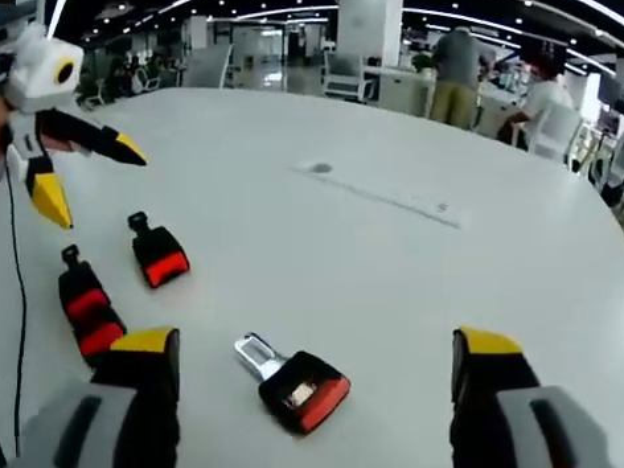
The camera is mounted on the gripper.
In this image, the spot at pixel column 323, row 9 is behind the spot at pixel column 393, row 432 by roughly 4.55 m.
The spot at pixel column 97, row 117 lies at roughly 0.97 m from the camera.
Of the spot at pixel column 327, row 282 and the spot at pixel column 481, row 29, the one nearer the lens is the spot at pixel column 327, row 282.
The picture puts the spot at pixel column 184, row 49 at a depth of 4.82 m.
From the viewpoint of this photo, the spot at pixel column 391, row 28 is 3.92 m away.
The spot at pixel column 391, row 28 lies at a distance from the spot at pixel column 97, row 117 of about 5.01 m.
